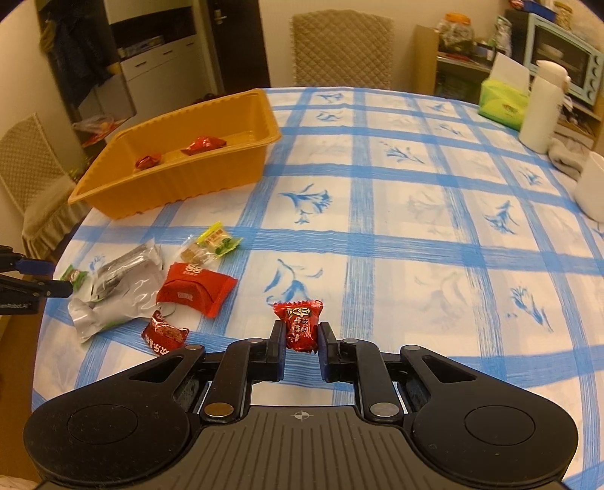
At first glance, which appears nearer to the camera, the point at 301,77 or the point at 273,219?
the point at 273,219

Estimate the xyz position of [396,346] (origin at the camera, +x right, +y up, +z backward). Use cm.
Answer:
(6.8, -6.2, -19.0)

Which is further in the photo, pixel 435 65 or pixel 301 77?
pixel 301 77

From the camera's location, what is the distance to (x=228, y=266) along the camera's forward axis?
25.1 centimetres

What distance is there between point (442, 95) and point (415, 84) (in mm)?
162

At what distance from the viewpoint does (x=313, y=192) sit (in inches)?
12.10

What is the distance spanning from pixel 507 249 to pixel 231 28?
3.31m

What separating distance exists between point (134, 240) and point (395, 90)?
1385mm

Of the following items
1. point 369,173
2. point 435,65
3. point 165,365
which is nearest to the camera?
point 165,365

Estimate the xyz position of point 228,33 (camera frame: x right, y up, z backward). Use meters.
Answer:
(-0.791, 2.469, -2.247)

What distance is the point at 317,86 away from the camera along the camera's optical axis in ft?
3.48

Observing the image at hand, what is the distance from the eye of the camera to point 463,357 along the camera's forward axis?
0.580ft

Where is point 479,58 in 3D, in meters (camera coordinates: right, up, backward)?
(0.704, 0.803, -0.730)

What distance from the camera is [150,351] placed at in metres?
0.20

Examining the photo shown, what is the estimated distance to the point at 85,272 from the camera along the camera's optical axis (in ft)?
0.85

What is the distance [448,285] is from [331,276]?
0.334 ft

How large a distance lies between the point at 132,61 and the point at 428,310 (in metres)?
2.51

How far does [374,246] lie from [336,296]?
64 millimetres

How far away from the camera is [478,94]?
1.03 metres

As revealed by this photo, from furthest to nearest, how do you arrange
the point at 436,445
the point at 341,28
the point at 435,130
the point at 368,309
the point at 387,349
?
the point at 341,28
the point at 435,130
the point at 368,309
the point at 387,349
the point at 436,445

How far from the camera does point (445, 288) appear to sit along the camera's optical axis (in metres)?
0.22

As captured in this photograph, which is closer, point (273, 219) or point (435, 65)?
point (273, 219)

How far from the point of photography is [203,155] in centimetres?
26.1
